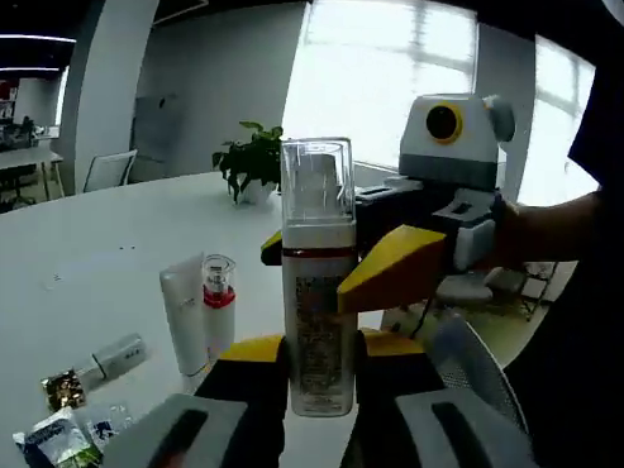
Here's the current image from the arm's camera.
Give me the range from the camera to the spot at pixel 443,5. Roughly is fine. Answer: 5 feet
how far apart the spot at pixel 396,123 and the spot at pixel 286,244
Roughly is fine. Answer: 8 feet
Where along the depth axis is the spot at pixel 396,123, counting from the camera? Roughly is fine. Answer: 7 feet
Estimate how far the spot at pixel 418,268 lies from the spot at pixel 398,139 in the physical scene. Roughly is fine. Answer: 8 feet
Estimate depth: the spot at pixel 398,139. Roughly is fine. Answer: 8 feet
